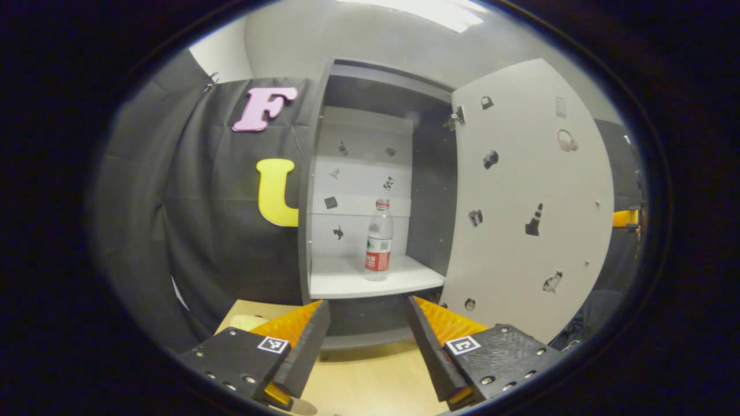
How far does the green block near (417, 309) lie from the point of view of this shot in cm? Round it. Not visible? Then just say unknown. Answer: unknown
